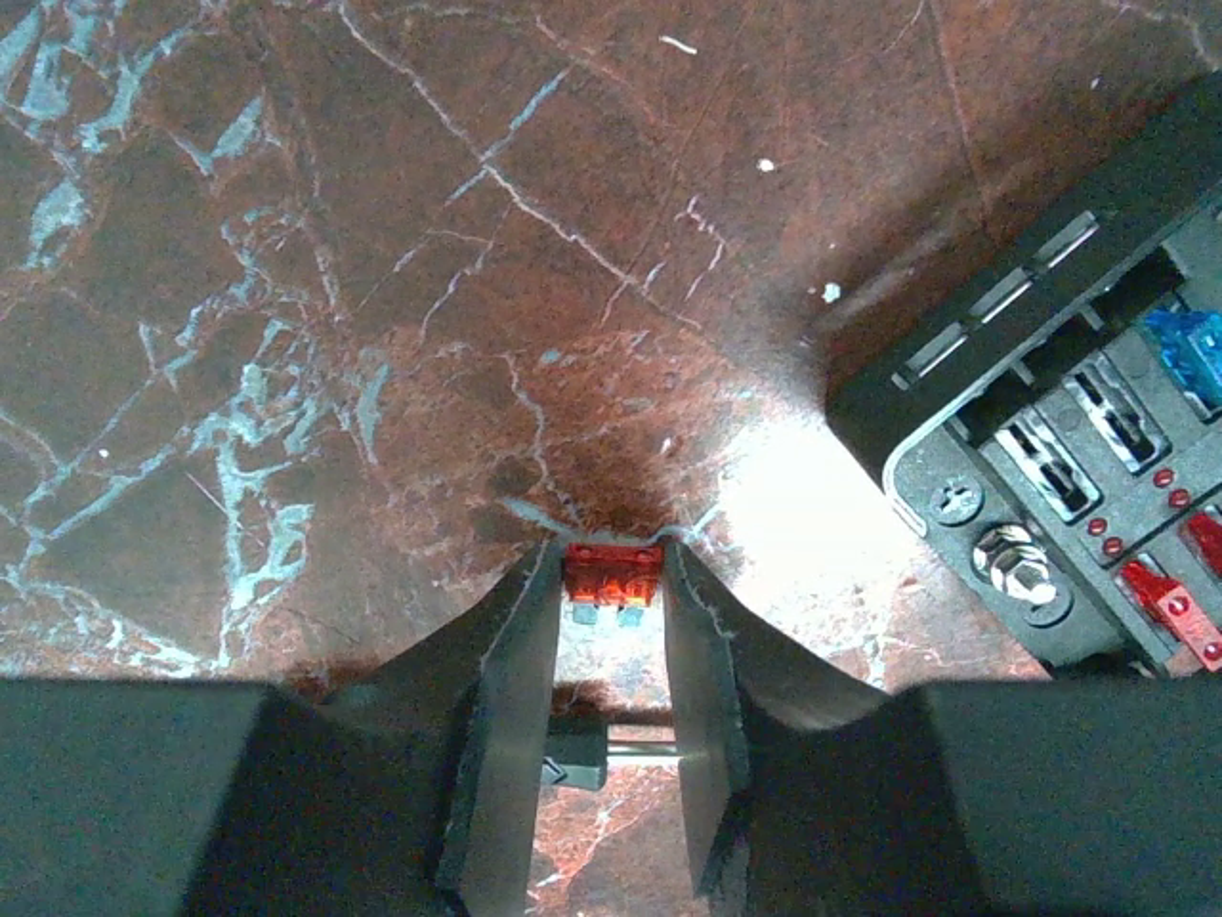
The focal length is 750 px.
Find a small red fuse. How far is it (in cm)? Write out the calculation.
Location: (611, 575)
Edge pixels: (612, 606), (614, 545)
Size in pixels = √((614 - 612)² + (606 - 545)²) = 61 px
True size ≈ 1.2 cm
Depth = focal length · true size / size in pixels = 750 · 1.2 / 61 = 14.8 cm
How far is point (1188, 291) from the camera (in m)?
0.109
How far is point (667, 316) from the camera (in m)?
0.134
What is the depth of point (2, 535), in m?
0.148
